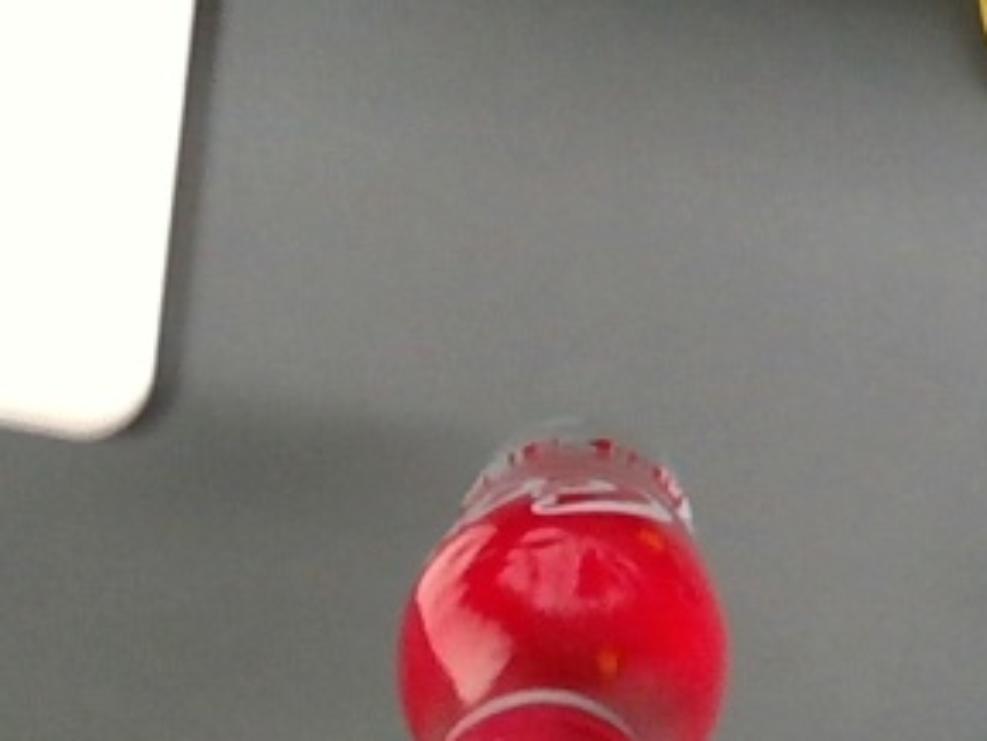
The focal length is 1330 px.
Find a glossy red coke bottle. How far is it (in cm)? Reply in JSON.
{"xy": [563, 639], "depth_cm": 16.7}
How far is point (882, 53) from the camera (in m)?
0.56
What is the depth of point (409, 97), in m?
0.57
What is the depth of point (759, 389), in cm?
58.2
